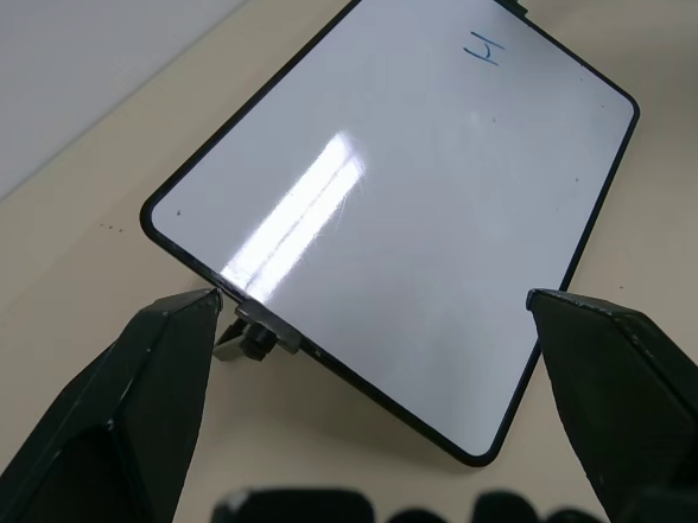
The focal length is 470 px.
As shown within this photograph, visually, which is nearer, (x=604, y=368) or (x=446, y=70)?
(x=604, y=368)

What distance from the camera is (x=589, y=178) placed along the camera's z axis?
0.837ft

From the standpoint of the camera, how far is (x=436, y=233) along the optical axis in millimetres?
211

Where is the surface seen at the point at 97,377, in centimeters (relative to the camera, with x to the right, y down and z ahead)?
(-3.4, 1.6, 6.2)

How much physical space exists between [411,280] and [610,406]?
0.126m

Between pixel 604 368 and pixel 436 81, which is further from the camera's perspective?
pixel 436 81

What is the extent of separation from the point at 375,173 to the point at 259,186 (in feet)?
0.175

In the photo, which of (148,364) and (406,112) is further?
(406,112)

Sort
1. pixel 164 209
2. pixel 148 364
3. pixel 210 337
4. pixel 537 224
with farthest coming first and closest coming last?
pixel 537 224
pixel 164 209
pixel 210 337
pixel 148 364

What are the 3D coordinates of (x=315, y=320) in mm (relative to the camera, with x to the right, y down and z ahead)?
(-13, 23, 179)

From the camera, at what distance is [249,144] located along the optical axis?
0.612 feet

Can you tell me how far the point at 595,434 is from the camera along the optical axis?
0.079 meters

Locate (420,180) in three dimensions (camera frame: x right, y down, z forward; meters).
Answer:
(0.033, -0.037, 0.215)

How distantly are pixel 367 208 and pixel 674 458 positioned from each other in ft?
0.495

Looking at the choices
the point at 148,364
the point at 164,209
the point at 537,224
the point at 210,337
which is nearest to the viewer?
the point at 148,364

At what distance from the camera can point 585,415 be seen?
82 mm

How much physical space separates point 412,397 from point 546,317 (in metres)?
0.098

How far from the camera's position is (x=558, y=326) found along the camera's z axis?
93 mm

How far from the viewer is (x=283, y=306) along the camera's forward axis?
17.5cm

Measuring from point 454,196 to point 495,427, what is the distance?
10.3 centimetres

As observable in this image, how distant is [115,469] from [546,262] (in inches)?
8.35

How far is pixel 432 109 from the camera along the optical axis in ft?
0.752

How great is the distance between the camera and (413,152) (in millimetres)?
218
